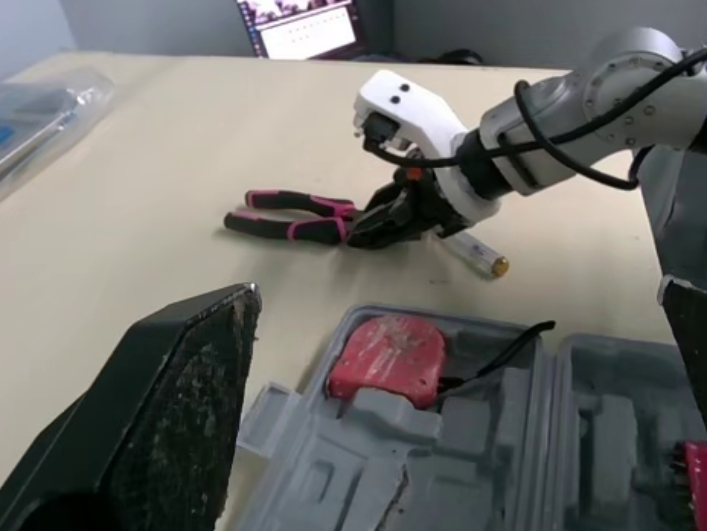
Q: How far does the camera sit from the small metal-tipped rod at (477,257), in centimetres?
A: I'd say 41 cm.
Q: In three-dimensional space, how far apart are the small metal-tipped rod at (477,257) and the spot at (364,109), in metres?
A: I'd say 0.13 m.
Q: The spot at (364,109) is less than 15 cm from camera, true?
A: no
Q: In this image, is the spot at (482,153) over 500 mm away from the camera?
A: no
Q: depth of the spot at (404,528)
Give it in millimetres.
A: 261 mm.
